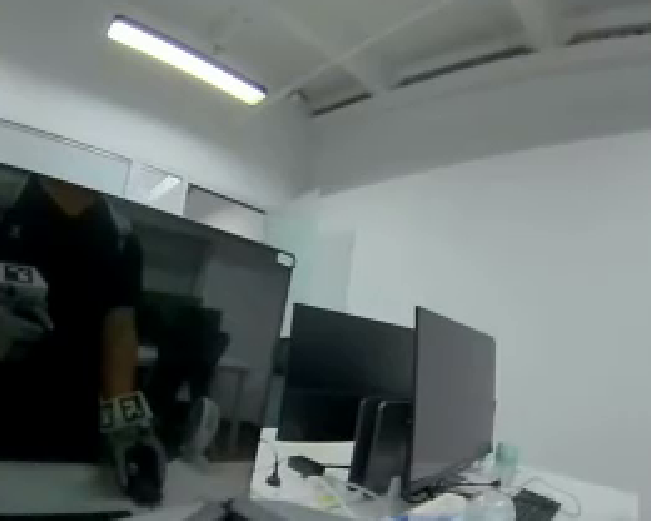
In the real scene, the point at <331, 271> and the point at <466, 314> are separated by 1.23m, point to point.
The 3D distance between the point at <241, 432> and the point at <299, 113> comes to 4.01m.
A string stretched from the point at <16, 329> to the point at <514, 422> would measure 2.37m.
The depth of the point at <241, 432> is 0.40m.
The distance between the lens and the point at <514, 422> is 2.01m.
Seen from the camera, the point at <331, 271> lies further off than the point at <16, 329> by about 3.05m.
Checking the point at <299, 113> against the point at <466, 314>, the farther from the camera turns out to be the point at <299, 113>.
